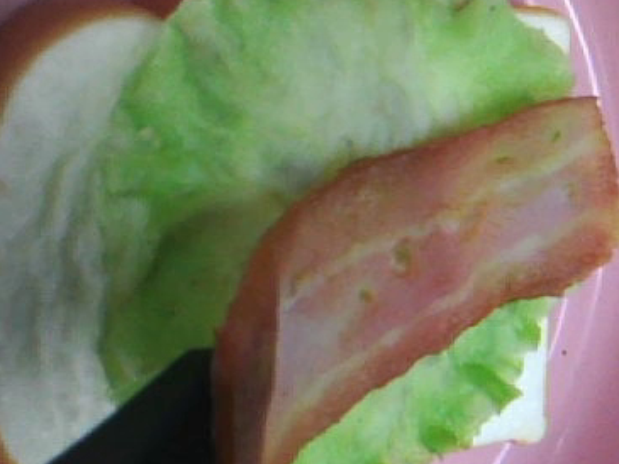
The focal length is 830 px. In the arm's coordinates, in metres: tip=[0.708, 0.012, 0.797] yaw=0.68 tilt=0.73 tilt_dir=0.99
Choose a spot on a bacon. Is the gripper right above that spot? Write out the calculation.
Bacon: at (418, 263)
Spot straight below the gripper: (303, 343)
Error right in the image ≈ 0.027 m
Error up in the image ≈ 0.010 m
Image right, in the arm's axes = (cos(yaw), sin(yaw)) = (cos(0.68), sin(0.68)) = (0.778, 0.629)
Image up, in the arm's axes = (-sin(yaw), cos(yaw)) = (-0.629, 0.778)
Move = error right * image right + error up * image up = 0.027 * (0.778, 0.629) + 0.010 * (-0.629, 0.778) = (0.015, 0.025) m
New position = tip + move = (0.708, 0.012) + (0.015, 0.025) = (0.723, 0.037) m
Distance to move = sqrt(0.015^2 + 0.025^2) = 0.029 m
Lined up (within 0.02 m)? 0.029 >= 0.02, so no
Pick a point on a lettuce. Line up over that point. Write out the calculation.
Lettuce: at (316, 70)
Spot straight below the gripper: (303, 343)
Error right in the image ≈ 0.010 m
Error up in the image ≈ 0.047 m
Image right, in the arm's axes = (cos(yaw), sin(yaw)) = (cos(0.68), sin(0.68)) = (0.778, 0.629)
Image up, in the arm's axes = (-sin(yaw), cos(yaw)) = (-0.629, 0.778)
Move = error right * image right + error up * image up = 0.010 * (0.778, 0.629) + 0.047 * (-0.629, 0.778) = (-0.022, 0.043) m
New position = tip + move = (0.708, 0.012) + (-0.022, 0.043) = (0.686, 0.055) m
Distance to move = sqrt((-0.022)^2 + 0.043^2) = 0.048 m
Lined up already (within 0.02 m)? 0.048 >= 0.02, so no
